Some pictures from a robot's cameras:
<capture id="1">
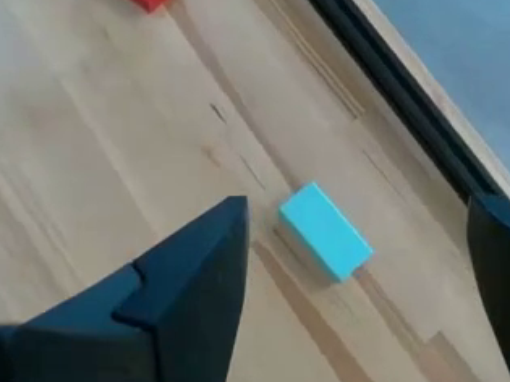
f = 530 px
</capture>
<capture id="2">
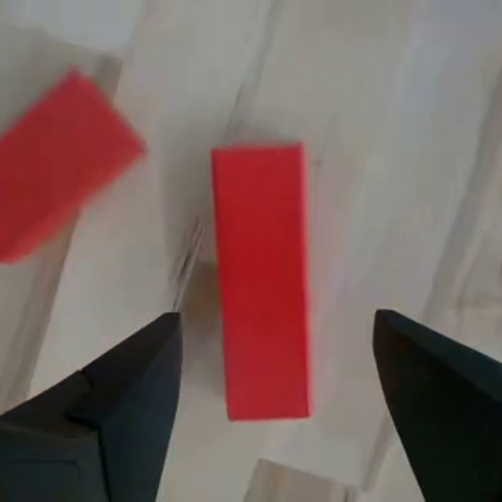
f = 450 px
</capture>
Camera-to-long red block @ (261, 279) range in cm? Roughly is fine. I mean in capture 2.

14 cm

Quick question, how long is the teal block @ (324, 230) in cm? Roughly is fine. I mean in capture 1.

6 cm

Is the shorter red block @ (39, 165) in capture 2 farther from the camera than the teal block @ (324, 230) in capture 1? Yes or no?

no

